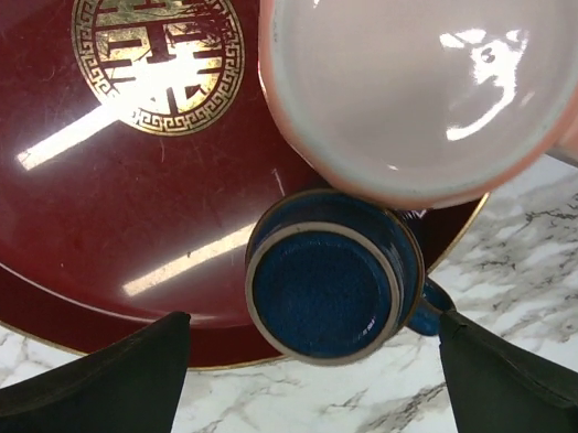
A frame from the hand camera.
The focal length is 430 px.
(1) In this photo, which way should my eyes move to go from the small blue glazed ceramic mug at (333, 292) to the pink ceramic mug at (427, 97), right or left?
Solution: Right.
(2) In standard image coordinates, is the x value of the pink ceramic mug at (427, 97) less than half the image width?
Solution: No.
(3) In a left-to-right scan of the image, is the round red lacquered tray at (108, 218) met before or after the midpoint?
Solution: Before.
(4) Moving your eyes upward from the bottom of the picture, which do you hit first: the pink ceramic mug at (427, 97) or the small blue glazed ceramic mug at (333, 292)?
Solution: The small blue glazed ceramic mug.
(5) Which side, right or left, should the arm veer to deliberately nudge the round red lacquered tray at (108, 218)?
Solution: Left.
